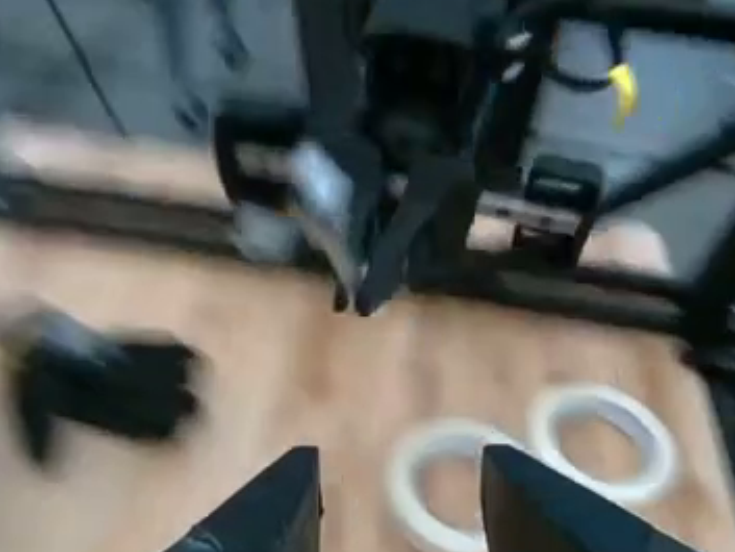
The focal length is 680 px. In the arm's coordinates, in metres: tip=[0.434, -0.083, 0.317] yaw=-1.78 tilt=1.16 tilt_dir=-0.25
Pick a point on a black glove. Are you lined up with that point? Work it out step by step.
Black glove: at (103, 380)
Going straight down, the gripper lands: below the picture
Error right in the picture ≈ -0.163 m
Error up in the picture ≈ 0.283 m
Picture right, in the arm's axes = (cos(yaw), sin(yaw)) = (cos(-1.78), sin(-1.78)) = (-0.208, -0.978)
Picture up, in the arm's axes = (-sin(yaw), cos(yaw)) = (0.978, -0.208)
Move = error right · picture right + error up · picture up = -0.163 · (-0.208, -0.978) + 0.283 · (0.978, -0.208) = (0.311, 0.101) m
Goal = tip + move = (0.434, -0.083) + (0.311, 0.101) = (0.745, 0.018) m
Distance to move = √(0.311² + 0.101²) = 0.327 m
Lined up (within 0.02 m)? 0.327 ≥ 0.02, so no
